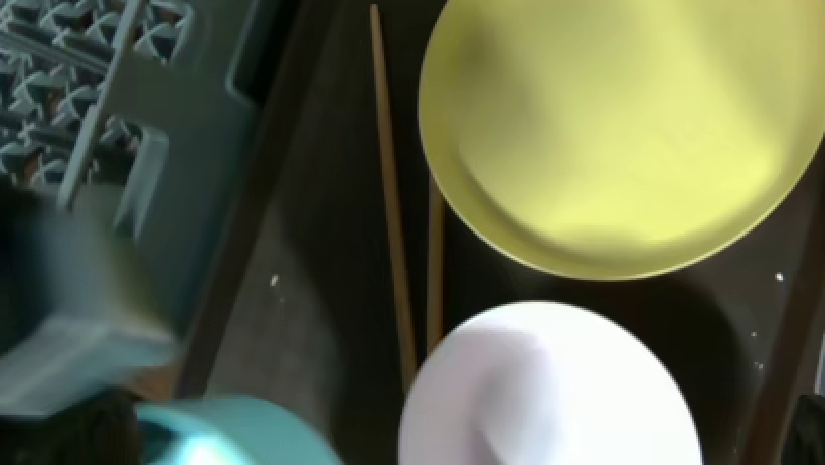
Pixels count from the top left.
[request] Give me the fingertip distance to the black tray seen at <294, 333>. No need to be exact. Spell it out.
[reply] Twenty-eight centimetres.
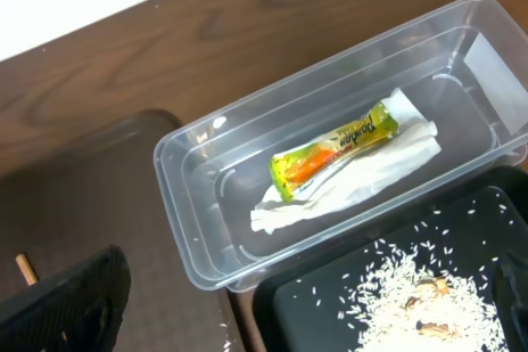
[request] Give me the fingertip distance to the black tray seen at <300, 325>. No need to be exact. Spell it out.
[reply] Twenty-eight centimetres.
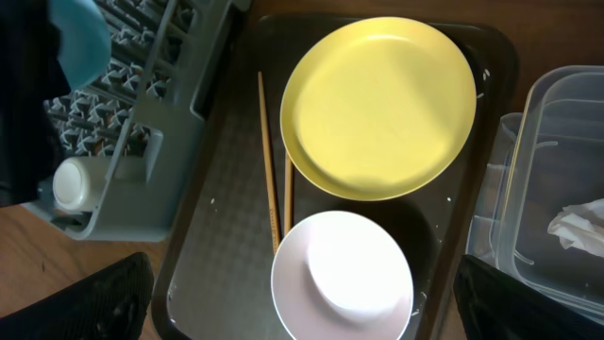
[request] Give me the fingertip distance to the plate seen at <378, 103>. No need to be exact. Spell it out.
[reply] Twenty-five centimetres.
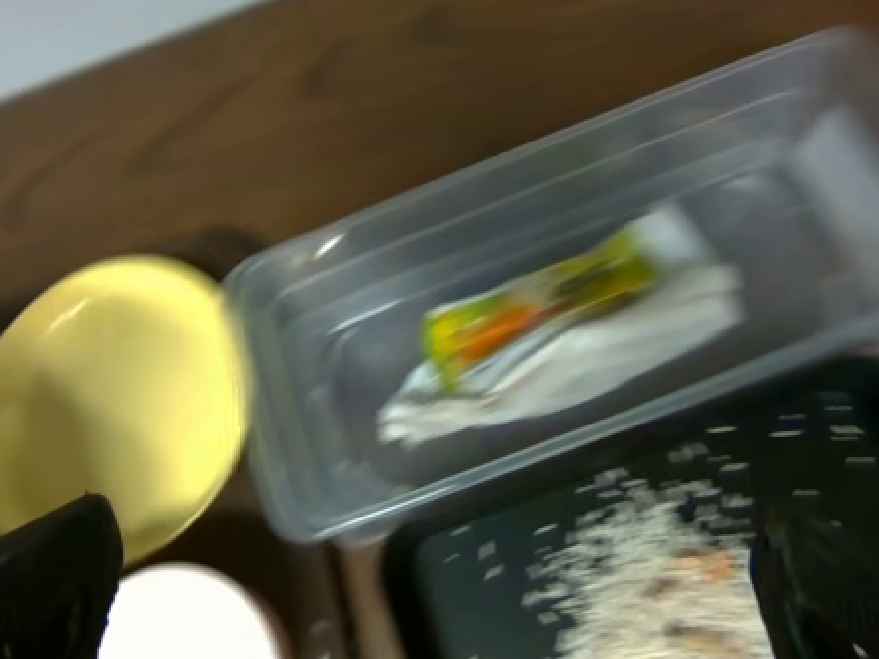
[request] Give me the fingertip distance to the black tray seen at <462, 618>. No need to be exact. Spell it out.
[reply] Twenty-seven centimetres.
